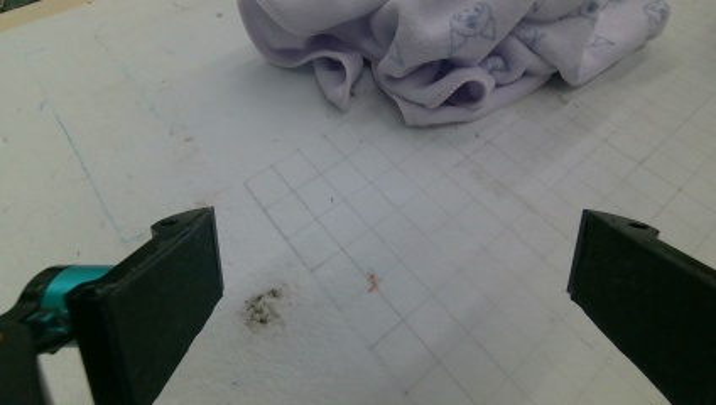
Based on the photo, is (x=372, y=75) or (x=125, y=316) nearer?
(x=125, y=316)

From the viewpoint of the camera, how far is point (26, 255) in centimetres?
19.3

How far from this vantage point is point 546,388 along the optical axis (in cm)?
15.8

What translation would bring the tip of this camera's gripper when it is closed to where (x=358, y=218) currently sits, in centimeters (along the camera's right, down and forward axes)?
(-0.9, 0.1, 9.1)

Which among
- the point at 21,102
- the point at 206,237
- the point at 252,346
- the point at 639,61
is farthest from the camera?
the point at 639,61

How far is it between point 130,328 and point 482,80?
0.213 m

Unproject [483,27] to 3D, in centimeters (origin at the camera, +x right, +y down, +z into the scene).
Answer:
(7.0, -9.8, 20.5)

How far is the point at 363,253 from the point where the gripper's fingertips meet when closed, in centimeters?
8.2

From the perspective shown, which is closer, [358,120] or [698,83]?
[358,120]

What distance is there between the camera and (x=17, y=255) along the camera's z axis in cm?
19.3

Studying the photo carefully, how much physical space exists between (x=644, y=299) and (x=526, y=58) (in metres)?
0.199

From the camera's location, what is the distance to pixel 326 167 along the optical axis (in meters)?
0.224

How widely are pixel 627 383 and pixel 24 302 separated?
21.1cm

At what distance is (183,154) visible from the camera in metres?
0.229

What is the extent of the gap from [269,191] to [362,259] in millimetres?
69

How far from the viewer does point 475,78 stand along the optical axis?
0.214 meters

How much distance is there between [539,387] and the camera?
15.9 centimetres

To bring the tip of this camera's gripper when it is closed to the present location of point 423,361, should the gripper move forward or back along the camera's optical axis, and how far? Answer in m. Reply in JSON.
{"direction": "forward", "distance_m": 0.051}

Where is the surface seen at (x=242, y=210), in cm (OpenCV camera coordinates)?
(-6.6, 0.4, 20.7)

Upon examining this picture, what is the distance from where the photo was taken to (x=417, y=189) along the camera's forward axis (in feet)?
0.704

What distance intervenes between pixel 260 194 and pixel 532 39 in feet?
0.631

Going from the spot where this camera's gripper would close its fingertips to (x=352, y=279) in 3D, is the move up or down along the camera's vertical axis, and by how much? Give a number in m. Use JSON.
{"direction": "down", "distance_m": 0.031}

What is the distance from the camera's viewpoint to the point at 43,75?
0.273 meters

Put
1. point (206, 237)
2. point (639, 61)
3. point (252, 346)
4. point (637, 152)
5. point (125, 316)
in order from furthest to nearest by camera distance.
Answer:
point (639, 61)
point (637, 152)
point (252, 346)
point (206, 237)
point (125, 316)

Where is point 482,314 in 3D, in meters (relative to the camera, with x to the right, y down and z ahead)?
(0.059, 0.054, 0.176)

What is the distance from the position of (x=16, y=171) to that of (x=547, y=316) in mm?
314

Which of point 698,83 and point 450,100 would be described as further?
point 698,83
